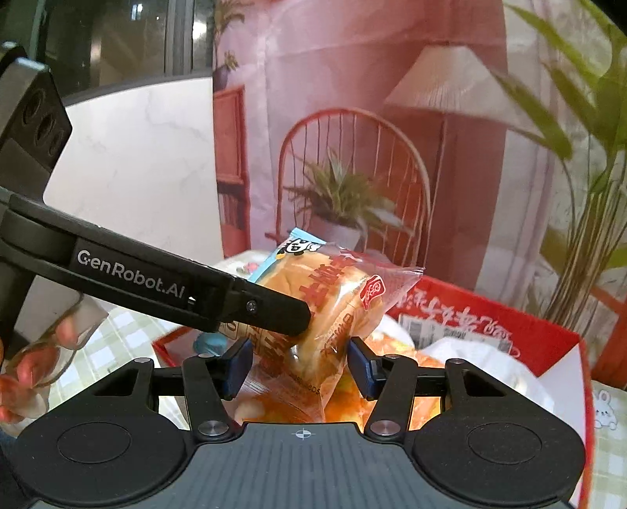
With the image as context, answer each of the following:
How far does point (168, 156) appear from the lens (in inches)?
39.60

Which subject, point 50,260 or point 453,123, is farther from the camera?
point 453,123

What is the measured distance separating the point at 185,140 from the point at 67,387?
0.996 m

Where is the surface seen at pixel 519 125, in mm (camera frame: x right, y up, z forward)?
(346, 230, 312)

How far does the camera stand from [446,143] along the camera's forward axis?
16.63 inches

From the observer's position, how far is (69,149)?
2.661 ft

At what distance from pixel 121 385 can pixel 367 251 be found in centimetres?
60.1

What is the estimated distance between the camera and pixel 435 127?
425 mm

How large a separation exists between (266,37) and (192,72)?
62.6cm

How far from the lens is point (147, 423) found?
0.055 metres

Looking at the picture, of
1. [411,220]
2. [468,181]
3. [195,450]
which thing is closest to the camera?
[195,450]

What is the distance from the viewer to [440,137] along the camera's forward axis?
426 millimetres

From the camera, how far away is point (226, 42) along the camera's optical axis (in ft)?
2.347

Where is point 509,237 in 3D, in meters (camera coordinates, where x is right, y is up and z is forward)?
(0.354, 0.059, 0.393)

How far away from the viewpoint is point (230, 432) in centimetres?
5.7

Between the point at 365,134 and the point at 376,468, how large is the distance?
1.949 feet

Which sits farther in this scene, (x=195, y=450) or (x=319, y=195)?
(x=319, y=195)

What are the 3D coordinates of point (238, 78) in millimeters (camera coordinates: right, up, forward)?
(-181, 594, 736)

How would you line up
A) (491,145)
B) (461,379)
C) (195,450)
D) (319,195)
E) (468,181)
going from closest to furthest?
1. (195,450)
2. (461,379)
3. (491,145)
4. (468,181)
5. (319,195)

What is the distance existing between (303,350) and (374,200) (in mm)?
505

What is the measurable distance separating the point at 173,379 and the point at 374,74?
597mm

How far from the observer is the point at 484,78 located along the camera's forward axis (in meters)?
0.321

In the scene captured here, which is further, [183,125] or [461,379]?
[183,125]
